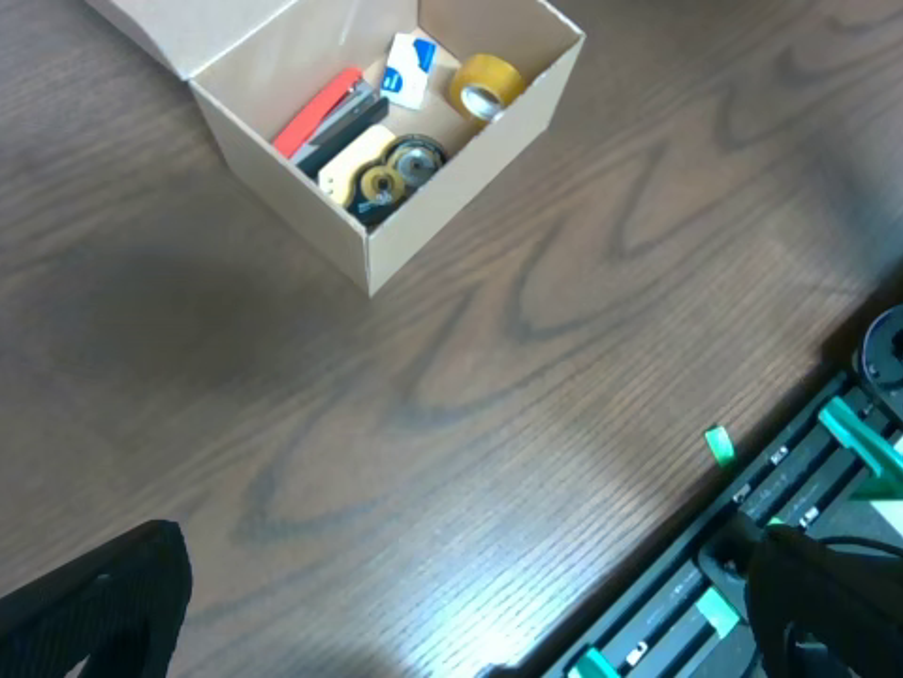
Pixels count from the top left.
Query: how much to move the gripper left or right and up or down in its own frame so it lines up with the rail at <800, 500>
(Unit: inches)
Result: The gripper should go 9 in right and 8 in down.
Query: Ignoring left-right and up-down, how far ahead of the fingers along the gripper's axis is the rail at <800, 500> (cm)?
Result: That'd be 24 cm.
